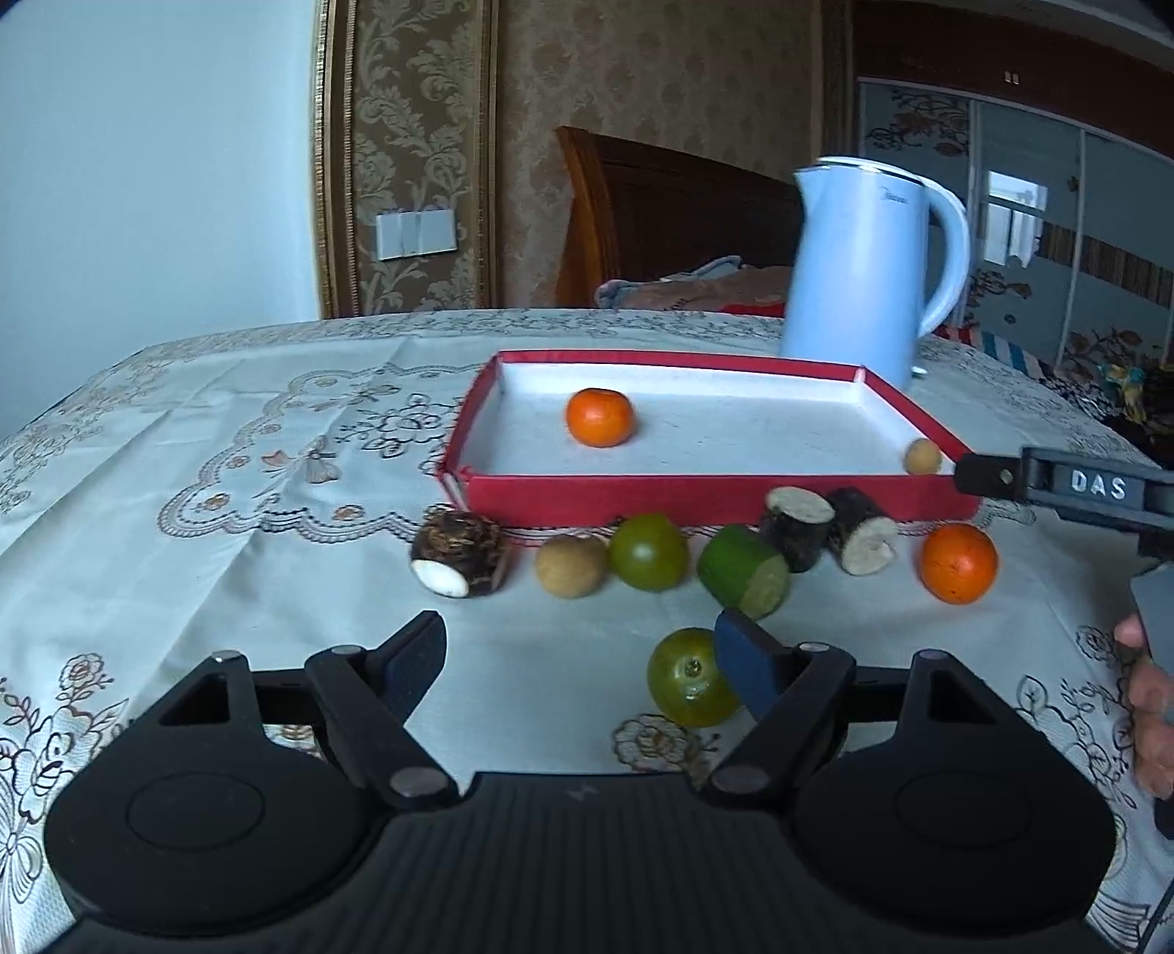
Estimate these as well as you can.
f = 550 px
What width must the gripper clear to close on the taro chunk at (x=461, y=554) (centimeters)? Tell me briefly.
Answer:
The estimated width of the taro chunk at (x=461, y=554) is 4.2cm.
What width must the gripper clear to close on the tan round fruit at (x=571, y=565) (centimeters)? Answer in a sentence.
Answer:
The estimated width of the tan round fruit at (x=571, y=565) is 3.2cm.
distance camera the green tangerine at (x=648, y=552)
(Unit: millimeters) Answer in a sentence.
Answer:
The distance between the lens and the green tangerine at (x=648, y=552) is 223mm.
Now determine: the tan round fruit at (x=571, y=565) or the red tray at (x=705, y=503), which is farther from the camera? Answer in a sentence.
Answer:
Out of the tan round fruit at (x=571, y=565) and the red tray at (x=705, y=503), the one further from the camera is the red tray.
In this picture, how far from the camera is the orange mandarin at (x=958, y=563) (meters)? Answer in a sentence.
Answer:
In this image, the depth of the orange mandarin at (x=958, y=563) is roughly 0.210m.
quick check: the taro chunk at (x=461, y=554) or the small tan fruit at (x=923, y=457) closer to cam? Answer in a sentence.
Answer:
Of the small tan fruit at (x=923, y=457) and the taro chunk at (x=461, y=554), the one nearer the lens is the taro chunk.
